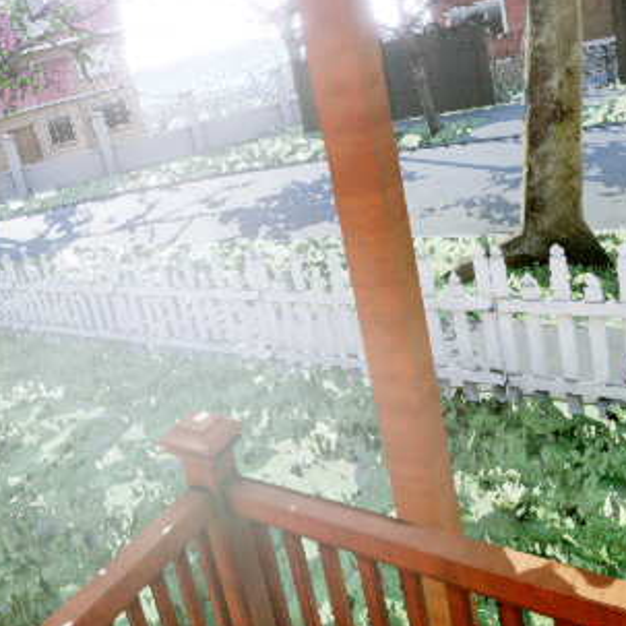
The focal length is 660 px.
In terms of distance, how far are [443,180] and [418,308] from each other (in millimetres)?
11054

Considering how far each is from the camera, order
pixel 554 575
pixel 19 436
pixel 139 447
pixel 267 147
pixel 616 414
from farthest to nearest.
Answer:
pixel 267 147 > pixel 19 436 > pixel 139 447 > pixel 616 414 > pixel 554 575

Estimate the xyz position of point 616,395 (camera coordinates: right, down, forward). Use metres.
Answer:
(1.89, 0.50, 4.89)

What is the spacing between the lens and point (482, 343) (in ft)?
20.6

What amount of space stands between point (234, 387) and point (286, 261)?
407cm

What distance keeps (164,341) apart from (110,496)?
8.16 ft

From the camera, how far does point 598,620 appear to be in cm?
129

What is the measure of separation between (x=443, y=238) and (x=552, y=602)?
856 centimetres

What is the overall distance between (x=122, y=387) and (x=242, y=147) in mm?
19888

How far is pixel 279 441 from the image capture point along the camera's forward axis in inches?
201

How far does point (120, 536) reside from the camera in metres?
4.26

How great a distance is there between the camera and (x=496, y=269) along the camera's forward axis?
490cm

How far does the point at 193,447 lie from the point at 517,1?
2522 centimetres

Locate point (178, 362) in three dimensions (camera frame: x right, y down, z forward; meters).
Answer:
(-1.42, 0.51, 6.82)

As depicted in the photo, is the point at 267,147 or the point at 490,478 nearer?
the point at 490,478

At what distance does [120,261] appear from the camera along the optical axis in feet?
38.7

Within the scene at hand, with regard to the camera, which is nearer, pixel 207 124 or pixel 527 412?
pixel 527 412

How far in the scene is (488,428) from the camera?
4.98 metres

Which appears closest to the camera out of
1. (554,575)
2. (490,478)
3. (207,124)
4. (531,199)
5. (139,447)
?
(554,575)

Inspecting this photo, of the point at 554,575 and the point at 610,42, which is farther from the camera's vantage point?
the point at 610,42

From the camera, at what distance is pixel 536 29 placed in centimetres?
694

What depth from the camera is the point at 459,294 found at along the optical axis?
5.12 metres

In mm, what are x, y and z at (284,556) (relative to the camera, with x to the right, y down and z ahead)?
(-206, 1367, 3990)
